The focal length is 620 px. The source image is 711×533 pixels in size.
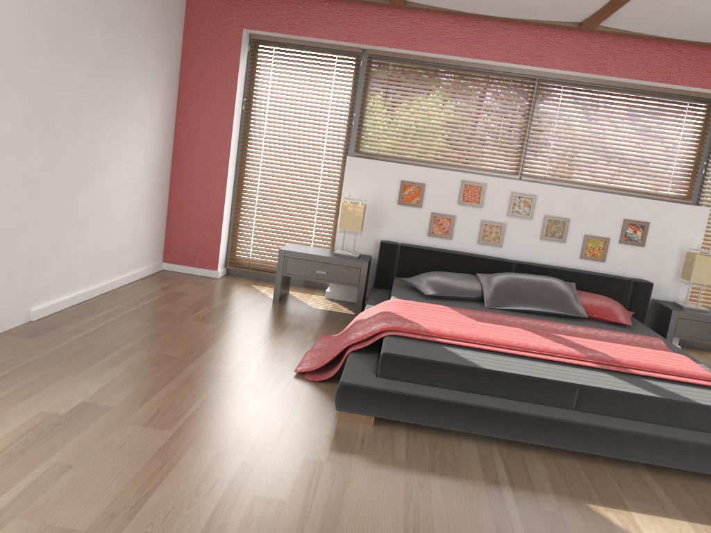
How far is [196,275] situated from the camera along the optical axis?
17.6ft

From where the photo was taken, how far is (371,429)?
2767 mm

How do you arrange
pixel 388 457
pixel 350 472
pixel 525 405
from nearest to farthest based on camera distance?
pixel 350 472 < pixel 388 457 < pixel 525 405

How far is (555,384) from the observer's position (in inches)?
112

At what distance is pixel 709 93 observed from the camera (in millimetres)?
4947

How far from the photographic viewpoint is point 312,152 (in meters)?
5.33

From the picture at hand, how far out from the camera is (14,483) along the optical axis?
78.0 inches

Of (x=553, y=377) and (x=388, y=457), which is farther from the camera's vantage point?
(x=553, y=377)

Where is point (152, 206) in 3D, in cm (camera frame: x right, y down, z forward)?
(-166, -49, 502)

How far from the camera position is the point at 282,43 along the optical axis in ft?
17.2

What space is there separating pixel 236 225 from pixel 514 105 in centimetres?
262

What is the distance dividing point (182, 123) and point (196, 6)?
0.96m

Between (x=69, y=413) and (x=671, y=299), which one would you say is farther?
(x=671, y=299)

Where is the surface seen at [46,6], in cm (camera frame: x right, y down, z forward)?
(-164, -138, 327)

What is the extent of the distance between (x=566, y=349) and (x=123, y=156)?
10.6ft

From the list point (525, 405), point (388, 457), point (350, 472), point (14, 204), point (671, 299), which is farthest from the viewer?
point (671, 299)

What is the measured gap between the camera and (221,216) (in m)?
5.31

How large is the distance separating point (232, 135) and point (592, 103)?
9.92ft

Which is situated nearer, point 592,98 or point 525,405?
point 525,405

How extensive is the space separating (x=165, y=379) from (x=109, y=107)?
2.07m

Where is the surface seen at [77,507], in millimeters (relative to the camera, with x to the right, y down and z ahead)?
(-859, 745, 1901)

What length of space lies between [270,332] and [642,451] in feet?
7.44

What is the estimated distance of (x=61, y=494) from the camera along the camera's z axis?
196 centimetres
